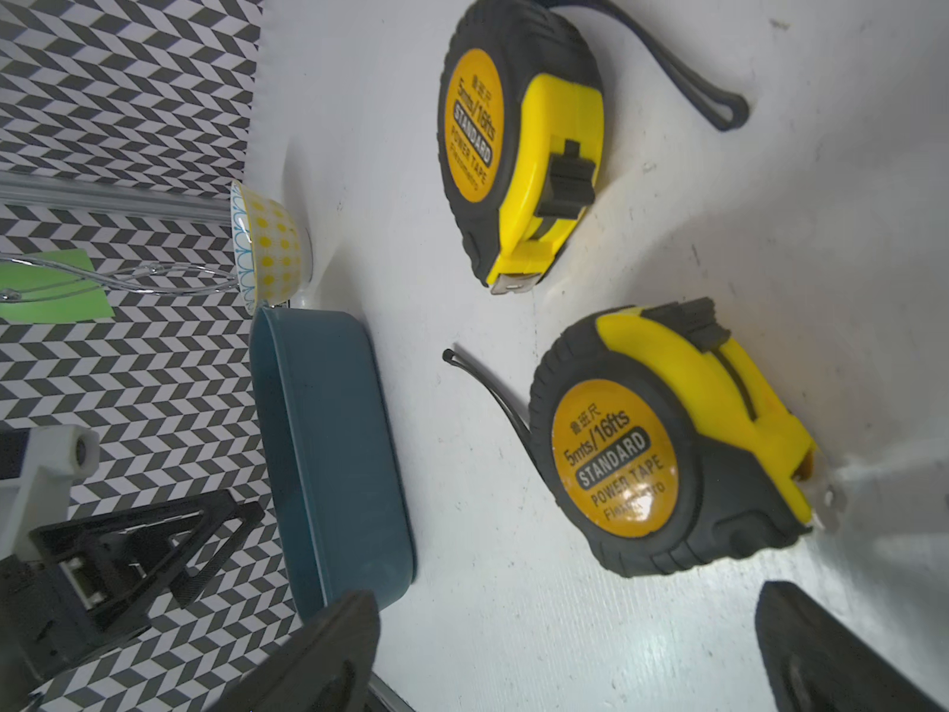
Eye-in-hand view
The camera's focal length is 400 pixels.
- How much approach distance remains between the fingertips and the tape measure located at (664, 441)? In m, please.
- 0.013 meters
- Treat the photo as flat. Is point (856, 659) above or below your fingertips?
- Below
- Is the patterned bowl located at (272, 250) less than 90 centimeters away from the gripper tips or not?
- Yes
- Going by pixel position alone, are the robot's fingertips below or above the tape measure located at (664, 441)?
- Below
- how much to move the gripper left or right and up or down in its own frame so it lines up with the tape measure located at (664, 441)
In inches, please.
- Right by 1.0 inches; up by 1.3 inches
